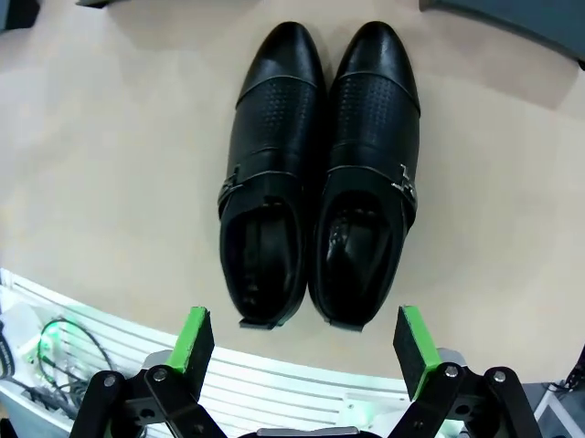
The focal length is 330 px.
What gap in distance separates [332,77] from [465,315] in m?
0.284

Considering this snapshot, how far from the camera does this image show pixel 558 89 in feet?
0.855

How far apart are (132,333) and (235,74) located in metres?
0.479

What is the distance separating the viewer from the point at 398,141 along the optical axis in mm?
242

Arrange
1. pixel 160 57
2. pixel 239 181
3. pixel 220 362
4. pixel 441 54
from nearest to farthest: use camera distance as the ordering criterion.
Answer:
pixel 239 181 < pixel 441 54 < pixel 160 57 < pixel 220 362

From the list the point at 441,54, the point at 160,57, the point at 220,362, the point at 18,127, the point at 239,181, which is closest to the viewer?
the point at 239,181

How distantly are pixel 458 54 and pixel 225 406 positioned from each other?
0.639 metres

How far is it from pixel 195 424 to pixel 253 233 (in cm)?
17.6

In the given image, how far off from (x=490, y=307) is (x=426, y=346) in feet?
0.875

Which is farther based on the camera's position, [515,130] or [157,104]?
[157,104]

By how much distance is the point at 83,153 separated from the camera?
344 millimetres

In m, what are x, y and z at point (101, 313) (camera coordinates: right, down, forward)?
(-0.364, 0.166, 0.537)

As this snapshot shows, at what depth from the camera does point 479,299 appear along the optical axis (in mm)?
309

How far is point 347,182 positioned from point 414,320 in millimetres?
117

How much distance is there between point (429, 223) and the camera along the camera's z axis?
0.306 meters

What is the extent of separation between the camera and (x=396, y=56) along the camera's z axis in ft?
0.829

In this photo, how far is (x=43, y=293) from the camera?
0.555 meters

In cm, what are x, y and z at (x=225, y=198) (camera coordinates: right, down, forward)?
(-5.4, -2.1, 25.3)

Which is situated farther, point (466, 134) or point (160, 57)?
point (160, 57)

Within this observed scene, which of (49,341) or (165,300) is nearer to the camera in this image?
(165,300)

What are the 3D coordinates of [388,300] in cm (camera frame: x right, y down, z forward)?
(9.7, 7.7, 32.2)

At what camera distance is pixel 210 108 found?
1.040ft

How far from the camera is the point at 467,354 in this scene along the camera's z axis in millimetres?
319
